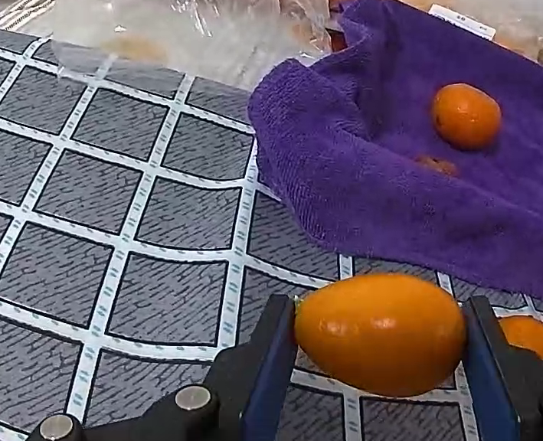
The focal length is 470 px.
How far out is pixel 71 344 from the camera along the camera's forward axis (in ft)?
0.44

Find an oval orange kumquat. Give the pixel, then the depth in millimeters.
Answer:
[382, 334], 99 millimeters

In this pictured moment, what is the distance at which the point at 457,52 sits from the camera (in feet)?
1.02

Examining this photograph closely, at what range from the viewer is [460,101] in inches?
9.23

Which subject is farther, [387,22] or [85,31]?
[387,22]

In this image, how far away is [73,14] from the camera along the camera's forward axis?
0.23m

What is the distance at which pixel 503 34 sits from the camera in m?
0.34

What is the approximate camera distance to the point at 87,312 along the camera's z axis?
0.471ft

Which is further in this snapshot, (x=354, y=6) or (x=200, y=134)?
(x=354, y=6)

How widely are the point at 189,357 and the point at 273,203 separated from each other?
0.07 meters

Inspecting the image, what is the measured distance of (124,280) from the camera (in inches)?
6.12

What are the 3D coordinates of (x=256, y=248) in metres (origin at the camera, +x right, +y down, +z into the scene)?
(-0.005, 0.010, 0.174)

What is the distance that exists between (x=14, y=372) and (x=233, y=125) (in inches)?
5.72

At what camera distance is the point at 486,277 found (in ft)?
0.59

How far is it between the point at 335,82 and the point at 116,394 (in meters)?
0.15

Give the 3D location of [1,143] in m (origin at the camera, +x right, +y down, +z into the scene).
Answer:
(-0.118, -0.029, 0.177)

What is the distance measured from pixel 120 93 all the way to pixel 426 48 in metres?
0.22

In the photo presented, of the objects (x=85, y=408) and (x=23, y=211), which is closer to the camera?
(x=85, y=408)
